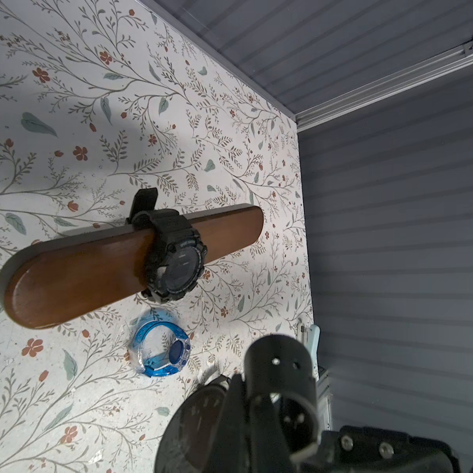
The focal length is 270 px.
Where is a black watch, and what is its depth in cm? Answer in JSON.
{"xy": [175, 263], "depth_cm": 19.6}
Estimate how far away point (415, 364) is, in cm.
65.6
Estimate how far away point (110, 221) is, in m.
0.329
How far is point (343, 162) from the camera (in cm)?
78.0
